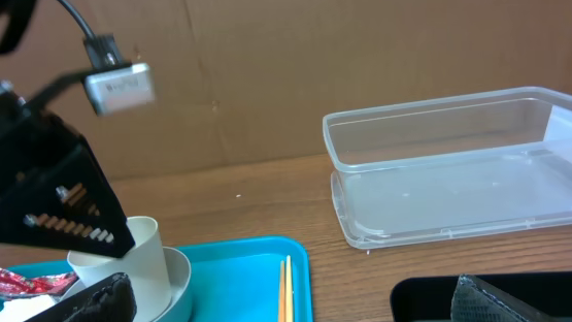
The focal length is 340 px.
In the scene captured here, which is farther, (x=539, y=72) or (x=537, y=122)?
(x=539, y=72)

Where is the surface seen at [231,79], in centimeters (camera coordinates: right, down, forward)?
(-9.3, -13.9, 57.9)

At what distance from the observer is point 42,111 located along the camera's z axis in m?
0.199

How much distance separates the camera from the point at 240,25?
54.0 cm

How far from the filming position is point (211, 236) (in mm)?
447

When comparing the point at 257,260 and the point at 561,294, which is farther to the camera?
the point at 257,260

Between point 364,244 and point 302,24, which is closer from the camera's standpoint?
point 364,244

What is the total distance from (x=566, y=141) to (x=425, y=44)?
290 mm

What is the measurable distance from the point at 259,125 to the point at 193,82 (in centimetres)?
13.6

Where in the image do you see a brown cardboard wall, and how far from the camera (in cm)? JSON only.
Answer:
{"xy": [274, 67], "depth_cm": 56.8}

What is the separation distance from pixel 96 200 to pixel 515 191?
1.273 feet

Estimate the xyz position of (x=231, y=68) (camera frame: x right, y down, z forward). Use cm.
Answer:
(-9.2, -15.6, 57.1)

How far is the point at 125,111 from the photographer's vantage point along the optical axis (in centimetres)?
61.0

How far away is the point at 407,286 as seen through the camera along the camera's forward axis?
27.0 cm

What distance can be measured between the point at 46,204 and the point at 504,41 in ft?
2.109

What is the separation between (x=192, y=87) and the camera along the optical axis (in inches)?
23.10

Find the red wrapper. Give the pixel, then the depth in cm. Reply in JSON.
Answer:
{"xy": [14, 282], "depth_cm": 37.3}

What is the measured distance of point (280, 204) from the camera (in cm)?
49.4

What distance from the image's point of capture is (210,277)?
1.219 ft
